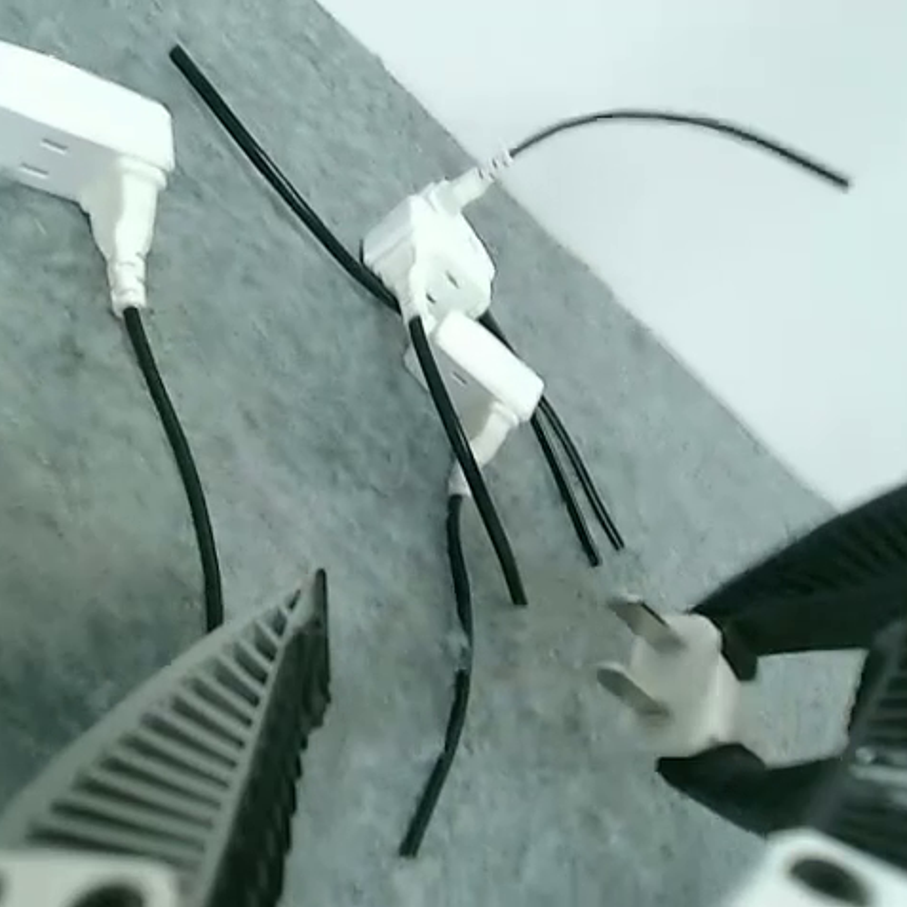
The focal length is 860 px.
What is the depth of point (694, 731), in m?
0.14
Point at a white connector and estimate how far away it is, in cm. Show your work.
Location: (677, 685)
Endpoints: (665, 756), (672, 615)
Span in pixels = √((672 − 665)² + (756 − 615)²) = 141 px
True span ≈ 2.4 cm
Distance from the camera = focal length × true span ÷ span in pixels = 860 × 2.4 ÷ 141 = 14.6 cm
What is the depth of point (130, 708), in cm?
9.3
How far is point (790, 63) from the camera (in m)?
0.42
